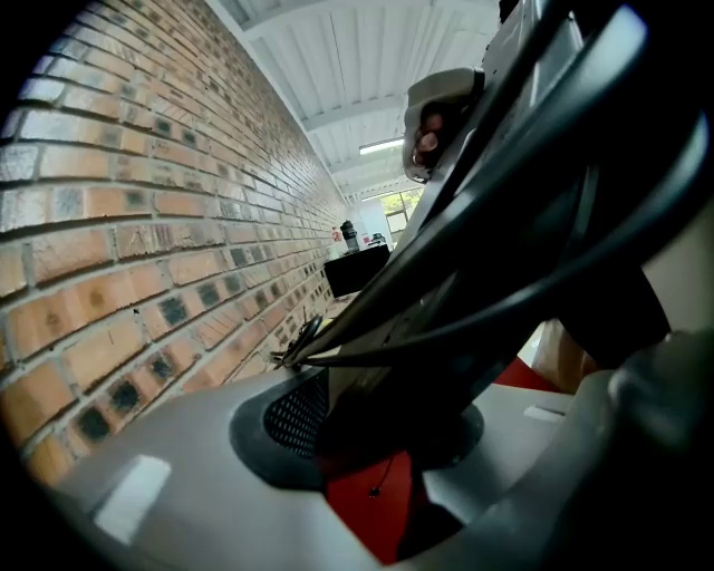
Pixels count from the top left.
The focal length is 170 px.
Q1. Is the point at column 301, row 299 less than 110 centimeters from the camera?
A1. Yes.

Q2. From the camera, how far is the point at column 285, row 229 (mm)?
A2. Approximately 640 millimeters.

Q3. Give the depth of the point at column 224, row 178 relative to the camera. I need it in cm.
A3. Approximately 33.4 centimeters.

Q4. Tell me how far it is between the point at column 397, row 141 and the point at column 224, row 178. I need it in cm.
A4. Approximately 328.4 centimeters.

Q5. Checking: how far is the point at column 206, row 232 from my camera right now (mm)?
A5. Approximately 270 millimeters.

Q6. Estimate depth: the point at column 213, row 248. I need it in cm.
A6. Approximately 28.3 centimeters.

